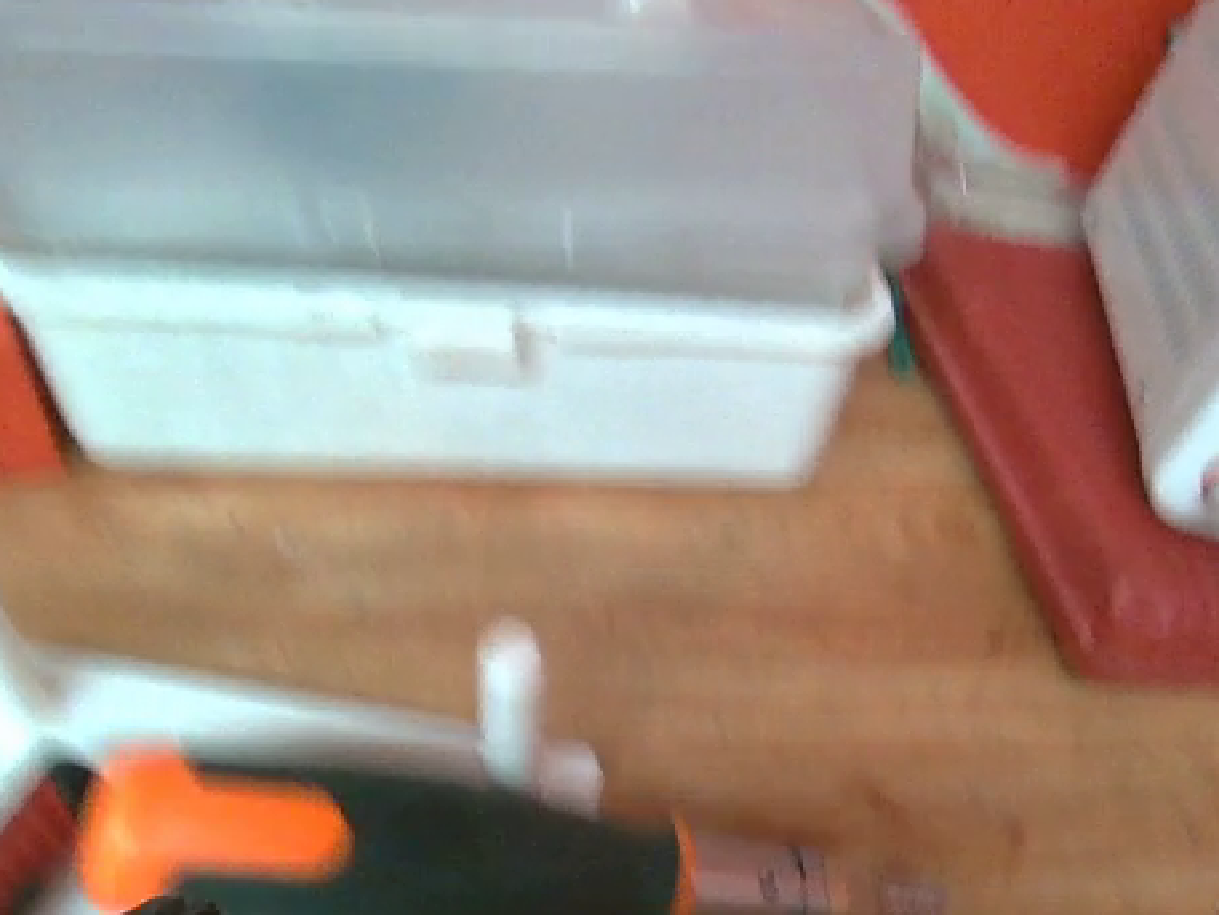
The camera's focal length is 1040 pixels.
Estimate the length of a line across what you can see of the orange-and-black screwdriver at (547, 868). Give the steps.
Physical size ≈ 19.5 cm
Endpoints: (82, 828), (943, 903)
Size in the image = √((943 - 82)² + (903 - 828)²) = 864 px
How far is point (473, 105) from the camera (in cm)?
26.8
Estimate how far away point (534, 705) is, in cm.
21.7
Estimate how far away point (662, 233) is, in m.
0.30
